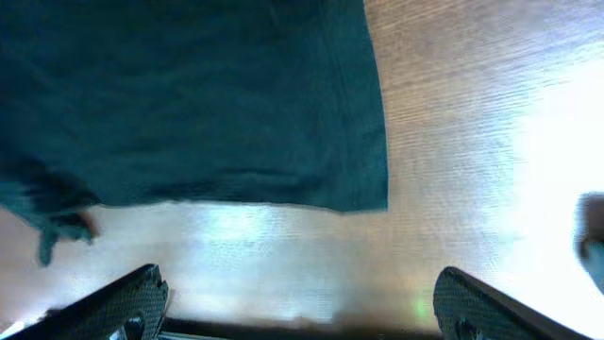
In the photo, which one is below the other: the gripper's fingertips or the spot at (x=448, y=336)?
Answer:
The spot at (x=448, y=336) appears below the gripper's fingertips in the photo.
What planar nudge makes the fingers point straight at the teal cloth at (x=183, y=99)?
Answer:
Move 8.4 cm to the left and 2.5 cm up.
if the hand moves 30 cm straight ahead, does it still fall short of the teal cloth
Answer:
No
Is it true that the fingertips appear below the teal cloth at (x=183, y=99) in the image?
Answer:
Yes.
